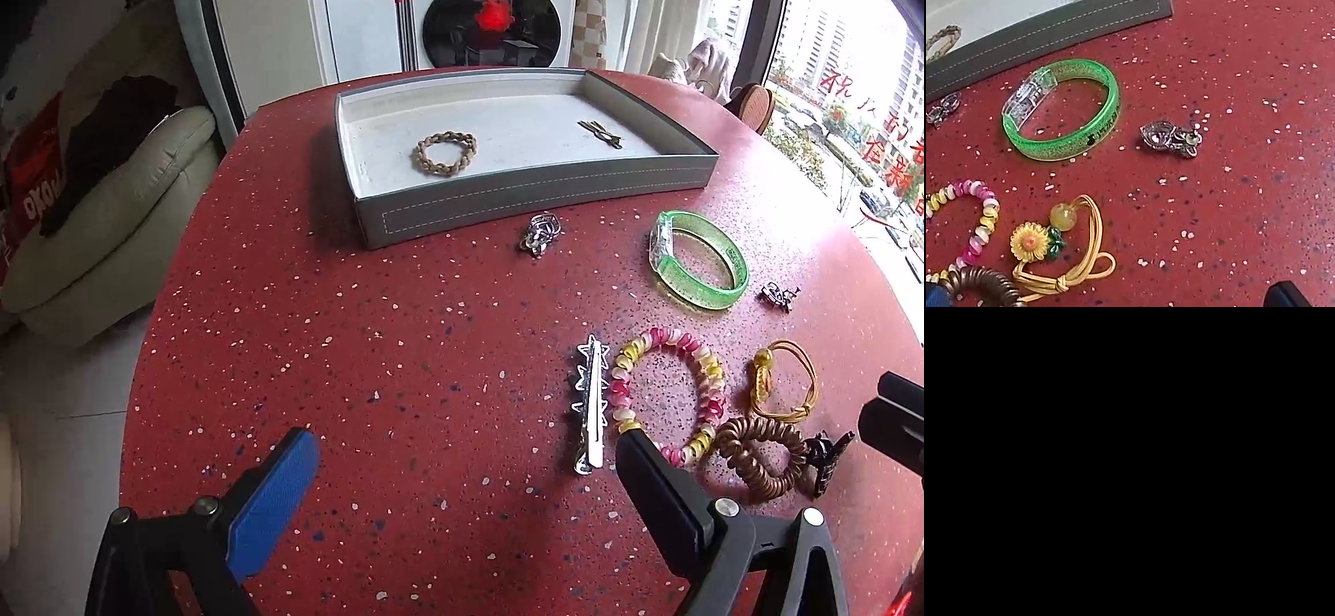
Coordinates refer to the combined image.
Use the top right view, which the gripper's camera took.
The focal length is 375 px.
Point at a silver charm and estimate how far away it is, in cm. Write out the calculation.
Pixel: (1167, 136)
Edge pixels: (1140, 130), (1199, 145)
Size in pixels = √((1199 − 1140)² + (145 − 130)²) = 61 px
True size ≈ 3.3 cm
Distance = focal length × true size / size in pixels = 375 × 3.3 / 61 = 20.3 cm
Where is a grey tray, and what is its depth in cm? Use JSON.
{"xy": [1018, 50], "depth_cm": 27.0}
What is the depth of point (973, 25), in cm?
34.5
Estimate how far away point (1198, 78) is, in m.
0.22
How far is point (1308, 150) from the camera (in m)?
0.17
